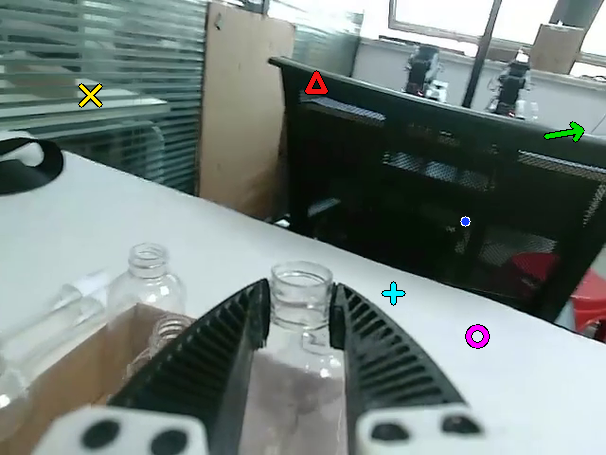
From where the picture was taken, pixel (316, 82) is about 0.562m away.
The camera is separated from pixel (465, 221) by 0.597m.
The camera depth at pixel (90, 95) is 0.981m.
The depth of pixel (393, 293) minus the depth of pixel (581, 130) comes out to -1.402m.
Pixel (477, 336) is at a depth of 0.430m.
